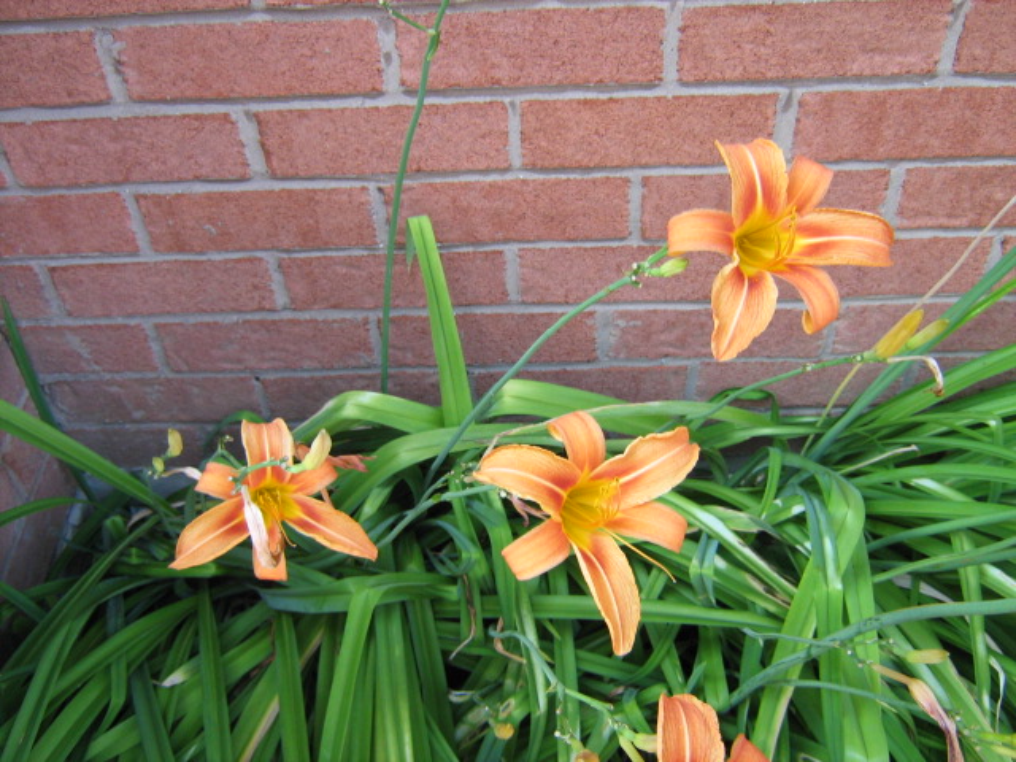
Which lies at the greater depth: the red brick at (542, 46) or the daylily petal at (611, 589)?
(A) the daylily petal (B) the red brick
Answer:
B
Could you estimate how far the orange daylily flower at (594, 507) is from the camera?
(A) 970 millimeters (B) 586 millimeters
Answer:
B
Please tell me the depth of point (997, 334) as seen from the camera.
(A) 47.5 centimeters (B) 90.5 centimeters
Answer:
B
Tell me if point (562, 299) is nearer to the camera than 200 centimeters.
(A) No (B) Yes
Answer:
B
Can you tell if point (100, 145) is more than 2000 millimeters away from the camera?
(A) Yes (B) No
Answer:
B
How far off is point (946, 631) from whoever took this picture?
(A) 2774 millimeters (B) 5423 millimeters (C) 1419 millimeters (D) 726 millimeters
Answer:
D
